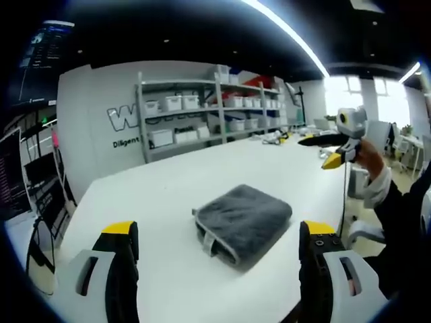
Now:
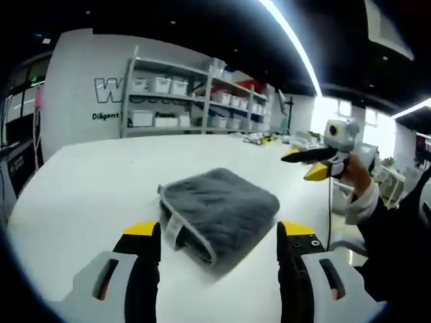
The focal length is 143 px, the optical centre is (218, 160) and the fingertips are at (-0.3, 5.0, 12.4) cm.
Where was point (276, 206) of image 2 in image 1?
[289, 212]
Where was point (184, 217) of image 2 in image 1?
[214, 232]
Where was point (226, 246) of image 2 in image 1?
[246, 251]
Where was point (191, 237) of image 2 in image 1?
[221, 246]
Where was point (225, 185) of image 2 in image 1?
[246, 201]
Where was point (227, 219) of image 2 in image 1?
[246, 230]
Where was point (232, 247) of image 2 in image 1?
[251, 251]
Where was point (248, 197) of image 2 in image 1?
[266, 208]
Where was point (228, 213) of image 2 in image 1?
[247, 226]
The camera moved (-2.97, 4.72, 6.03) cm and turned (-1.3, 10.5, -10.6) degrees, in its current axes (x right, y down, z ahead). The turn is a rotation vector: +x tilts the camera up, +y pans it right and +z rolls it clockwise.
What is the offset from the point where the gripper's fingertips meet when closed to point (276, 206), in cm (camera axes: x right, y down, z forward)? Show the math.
In image 1: (289, 212)
Lens distortion: too large to triangulate
Depth ≈ 25.2 cm
Right of the camera ≈ 11.3 cm
Down from the camera ≈ 8.9 cm
Offset = (right, down, depth) − fingertips = (11.3, 8.9, 25.2) − (-0.3, 5.0, 12.4) = (11.6, 3.9, 12.8) cm
If I closed now, would that point be between the fingertips? no
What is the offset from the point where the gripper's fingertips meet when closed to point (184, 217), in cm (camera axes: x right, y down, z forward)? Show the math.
In image 1: (214, 232)
Lens distortion: too large to triangulate
Depth ≈ 18.6 cm
Right of the camera ≈ -4.8 cm
Down from the camera ≈ 7.9 cm
Offset = (right, down, depth) − fingertips = (-4.8, 7.9, 18.6) − (-0.3, 5.0, 12.4) = (-4.5, 2.9, 6.2) cm
If I closed now, would that point be between the fingertips? no
